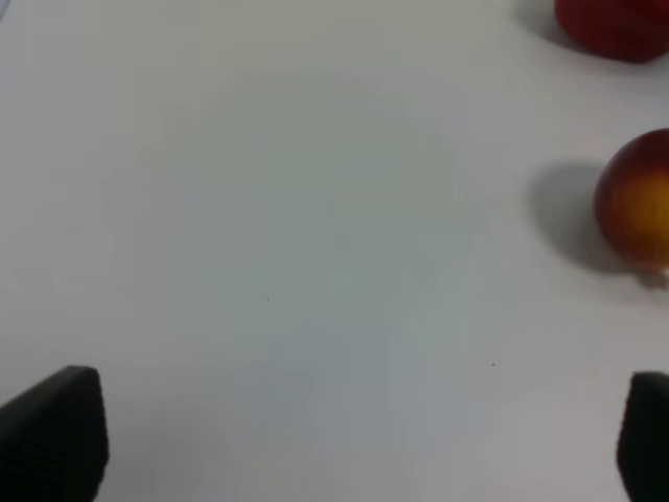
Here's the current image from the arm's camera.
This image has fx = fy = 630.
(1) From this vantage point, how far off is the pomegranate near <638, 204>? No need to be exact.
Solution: about 0.35 m
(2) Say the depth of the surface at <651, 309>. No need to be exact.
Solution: about 0.38 m
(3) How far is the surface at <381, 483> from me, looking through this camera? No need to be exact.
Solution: about 0.32 m
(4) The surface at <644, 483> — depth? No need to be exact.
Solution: about 0.11 m
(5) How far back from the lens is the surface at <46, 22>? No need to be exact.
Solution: about 0.50 m
